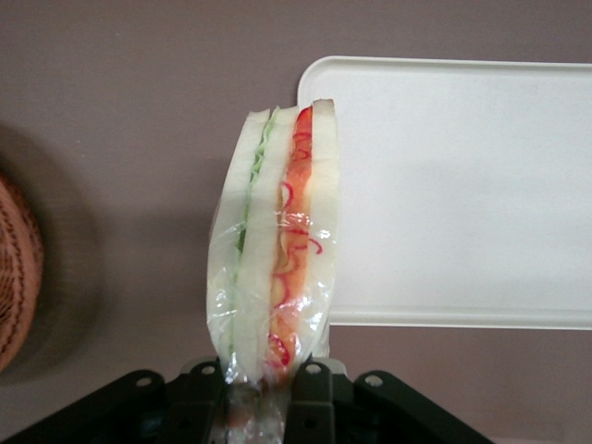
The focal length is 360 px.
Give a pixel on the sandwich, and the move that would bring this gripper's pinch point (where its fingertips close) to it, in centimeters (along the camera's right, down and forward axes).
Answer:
(277, 250), offset (0.4, -4.3, -2.5)

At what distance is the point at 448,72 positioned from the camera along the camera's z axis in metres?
0.343

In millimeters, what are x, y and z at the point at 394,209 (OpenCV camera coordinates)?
(98, -18, 367)

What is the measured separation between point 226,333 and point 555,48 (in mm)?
403

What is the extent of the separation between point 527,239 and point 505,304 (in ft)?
0.244

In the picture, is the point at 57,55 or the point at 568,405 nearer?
the point at 57,55

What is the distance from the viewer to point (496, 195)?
36.4cm

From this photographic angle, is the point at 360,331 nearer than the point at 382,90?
No

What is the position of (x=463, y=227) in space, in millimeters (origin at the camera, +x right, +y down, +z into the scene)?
(171, 0, 370)

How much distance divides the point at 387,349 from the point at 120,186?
1.092ft

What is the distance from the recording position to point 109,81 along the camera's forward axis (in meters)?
0.346

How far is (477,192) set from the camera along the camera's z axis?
36.4 cm

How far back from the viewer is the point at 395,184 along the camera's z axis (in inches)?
14.26

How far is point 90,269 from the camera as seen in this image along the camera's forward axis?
0.380 meters

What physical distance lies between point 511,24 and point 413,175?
16.5 centimetres

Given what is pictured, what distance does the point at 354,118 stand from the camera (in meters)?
0.350

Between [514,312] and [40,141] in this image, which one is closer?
[40,141]

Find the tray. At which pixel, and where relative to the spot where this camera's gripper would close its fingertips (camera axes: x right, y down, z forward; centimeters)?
(462, 186), offset (17.9, -9.4, 19.9)

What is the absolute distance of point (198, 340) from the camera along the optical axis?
396 mm
